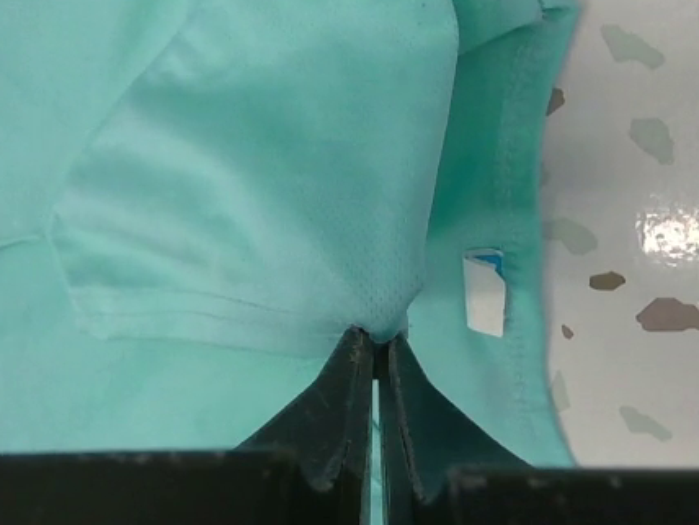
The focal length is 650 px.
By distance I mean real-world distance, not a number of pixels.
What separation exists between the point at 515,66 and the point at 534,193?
3.8 centimetres

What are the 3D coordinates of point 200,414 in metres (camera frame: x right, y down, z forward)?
(-0.061, 0.063, 0.268)

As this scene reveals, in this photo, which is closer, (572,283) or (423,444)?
(423,444)

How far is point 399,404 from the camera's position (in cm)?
9.7

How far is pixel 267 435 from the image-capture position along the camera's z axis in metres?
0.086

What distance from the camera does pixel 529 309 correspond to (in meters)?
0.206

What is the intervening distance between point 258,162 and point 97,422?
166 millimetres

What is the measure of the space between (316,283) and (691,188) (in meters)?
0.110

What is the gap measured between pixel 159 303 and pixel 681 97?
17.4cm

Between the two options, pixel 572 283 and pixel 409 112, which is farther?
pixel 572 283

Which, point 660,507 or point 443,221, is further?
point 443,221

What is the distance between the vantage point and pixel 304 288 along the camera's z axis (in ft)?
0.575

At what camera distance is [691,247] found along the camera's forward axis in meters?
0.183

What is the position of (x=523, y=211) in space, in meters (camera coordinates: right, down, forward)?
(0.054, -0.016, 0.196)

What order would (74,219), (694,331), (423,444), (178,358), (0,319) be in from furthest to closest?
(0,319)
(178,358)
(74,219)
(694,331)
(423,444)

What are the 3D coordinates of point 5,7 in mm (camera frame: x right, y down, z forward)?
(-114, -85, 218)

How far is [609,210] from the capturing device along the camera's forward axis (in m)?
0.187

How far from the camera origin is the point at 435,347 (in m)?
0.221

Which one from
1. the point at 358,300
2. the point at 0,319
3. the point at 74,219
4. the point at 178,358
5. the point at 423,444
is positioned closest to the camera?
the point at 423,444

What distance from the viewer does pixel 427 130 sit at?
17.4 centimetres

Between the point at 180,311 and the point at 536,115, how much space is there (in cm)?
13.0

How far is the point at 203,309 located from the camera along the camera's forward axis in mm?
211

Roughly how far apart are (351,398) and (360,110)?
0.317ft
